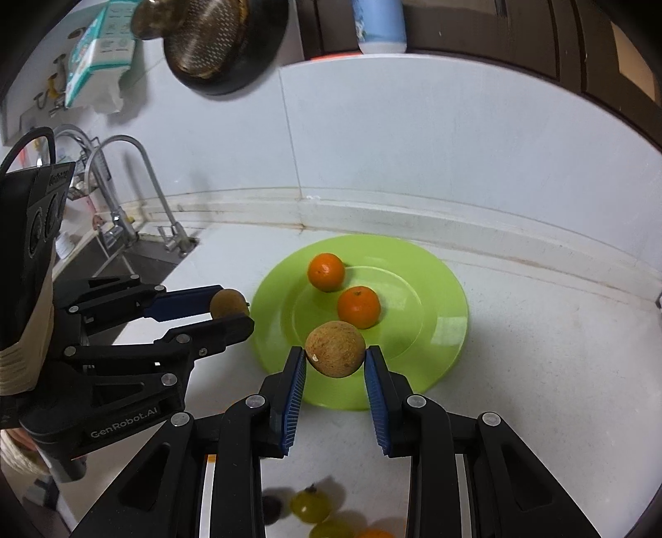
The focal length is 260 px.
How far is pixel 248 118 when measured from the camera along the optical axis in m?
0.292

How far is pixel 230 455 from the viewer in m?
0.052

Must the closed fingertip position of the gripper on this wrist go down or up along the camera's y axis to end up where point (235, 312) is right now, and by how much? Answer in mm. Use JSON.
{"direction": "up", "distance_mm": 19}

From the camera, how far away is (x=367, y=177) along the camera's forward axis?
30.9 centimetres

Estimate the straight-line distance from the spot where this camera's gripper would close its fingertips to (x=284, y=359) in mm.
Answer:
100

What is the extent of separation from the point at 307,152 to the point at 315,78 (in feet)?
0.347

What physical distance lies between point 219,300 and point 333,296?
141mm

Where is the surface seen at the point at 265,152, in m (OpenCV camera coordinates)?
(-0.102, -0.194, 0.327)

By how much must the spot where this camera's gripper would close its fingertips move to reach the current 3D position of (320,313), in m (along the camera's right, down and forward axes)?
(-0.016, -0.007, 0.127)

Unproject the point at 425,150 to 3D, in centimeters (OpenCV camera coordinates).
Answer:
(10.6, -15.7, 25.6)

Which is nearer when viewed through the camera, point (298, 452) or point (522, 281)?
point (298, 452)

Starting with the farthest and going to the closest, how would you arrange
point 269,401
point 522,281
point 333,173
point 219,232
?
point 219,232 → point 333,173 → point 522,281 → point 269,401

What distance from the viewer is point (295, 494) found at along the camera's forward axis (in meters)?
0.140

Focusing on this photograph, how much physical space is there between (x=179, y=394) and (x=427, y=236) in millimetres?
322

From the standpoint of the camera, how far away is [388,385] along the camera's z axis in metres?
0.086

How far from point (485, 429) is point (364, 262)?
0.251 meters

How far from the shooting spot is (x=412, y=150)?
0.860 ft

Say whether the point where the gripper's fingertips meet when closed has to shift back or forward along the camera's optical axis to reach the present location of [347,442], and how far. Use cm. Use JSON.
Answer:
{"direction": "forward", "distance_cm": 3.9}

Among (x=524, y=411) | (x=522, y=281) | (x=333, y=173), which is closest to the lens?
(x=524, y=411)

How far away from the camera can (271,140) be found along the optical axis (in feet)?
1.021

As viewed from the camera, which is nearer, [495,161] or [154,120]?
[495,161]

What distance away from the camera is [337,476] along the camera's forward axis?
0.149 metres

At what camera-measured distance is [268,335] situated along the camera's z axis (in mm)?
231

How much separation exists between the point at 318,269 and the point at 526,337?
0.233m

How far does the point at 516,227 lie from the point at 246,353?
0.355 metres

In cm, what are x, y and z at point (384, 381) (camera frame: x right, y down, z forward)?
(1.9, 3.6, 8.9)

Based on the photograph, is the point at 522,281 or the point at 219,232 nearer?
the point at 522,281
